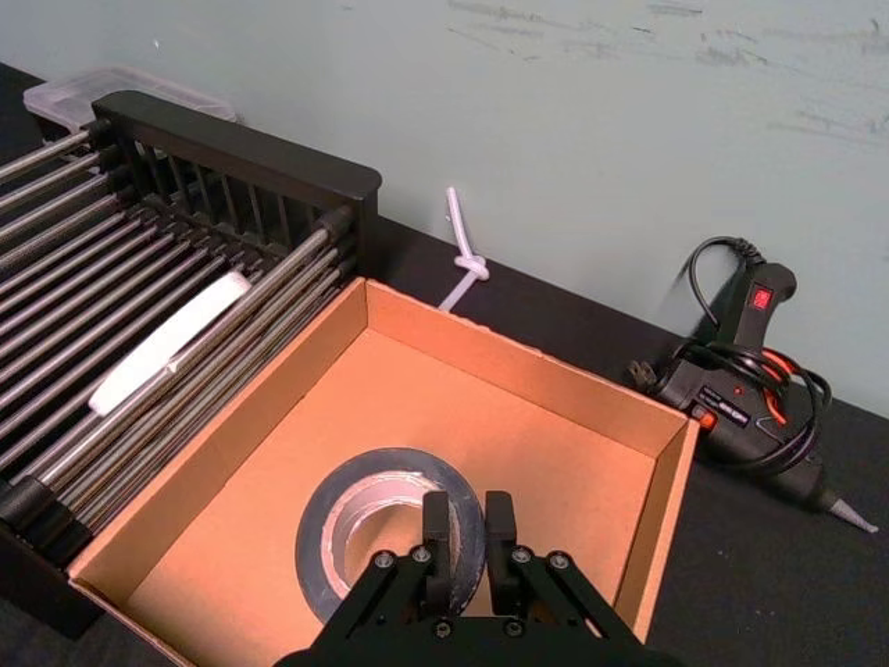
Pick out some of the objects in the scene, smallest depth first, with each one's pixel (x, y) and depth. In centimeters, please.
1. white plastic object: [152, 355], 22.8 cm
2. cardboard box: [200, 564], 24.4 cm
3. black glue gun: [736, 386], 28.2 cm
4. white plastic object: [475, 266], 37.7 cm
5. white plastic object: [67, 102], 43.6 cm

